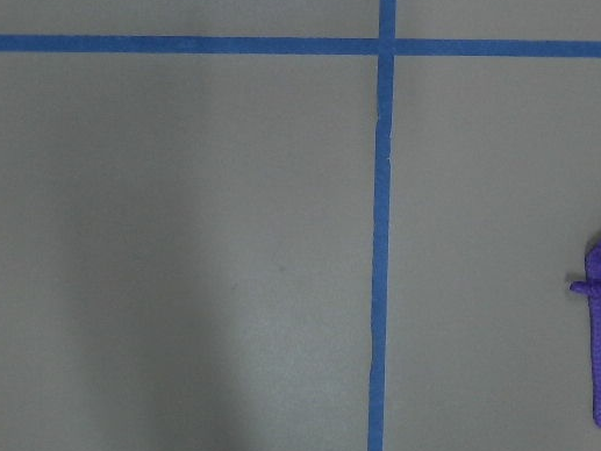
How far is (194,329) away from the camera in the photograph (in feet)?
1.121

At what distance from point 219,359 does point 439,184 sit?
0.585ft

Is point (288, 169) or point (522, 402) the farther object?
point (522, 402)

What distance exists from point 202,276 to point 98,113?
11.8 centimetres

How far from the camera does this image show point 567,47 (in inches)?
12.91

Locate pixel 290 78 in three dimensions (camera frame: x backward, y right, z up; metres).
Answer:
(-0.322, -0.006, 0.089)

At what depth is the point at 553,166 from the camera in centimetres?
33.9

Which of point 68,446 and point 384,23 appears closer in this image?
point 384,23

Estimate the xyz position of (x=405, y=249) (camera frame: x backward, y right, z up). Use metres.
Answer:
(-0.341, 0.066, -0.015)

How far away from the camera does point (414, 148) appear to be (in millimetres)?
332

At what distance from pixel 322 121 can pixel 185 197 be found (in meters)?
0.096

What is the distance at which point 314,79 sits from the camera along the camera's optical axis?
32.3cm

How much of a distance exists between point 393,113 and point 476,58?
6.0 centimetres

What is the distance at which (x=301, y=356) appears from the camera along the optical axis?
13.70 inches

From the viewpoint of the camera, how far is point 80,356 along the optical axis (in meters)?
0.340

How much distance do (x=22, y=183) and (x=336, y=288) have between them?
20.4cm

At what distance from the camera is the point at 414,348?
0.351m

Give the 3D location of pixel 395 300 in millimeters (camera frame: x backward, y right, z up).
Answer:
(-346, 61, -48)

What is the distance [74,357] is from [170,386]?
0.206 ft

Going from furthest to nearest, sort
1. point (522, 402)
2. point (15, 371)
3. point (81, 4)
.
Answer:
point (522, 402) → point (15, 371) → point (81, 4)

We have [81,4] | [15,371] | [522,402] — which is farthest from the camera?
[522,402]

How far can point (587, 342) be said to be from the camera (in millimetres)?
358

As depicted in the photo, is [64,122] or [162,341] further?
[162,341]
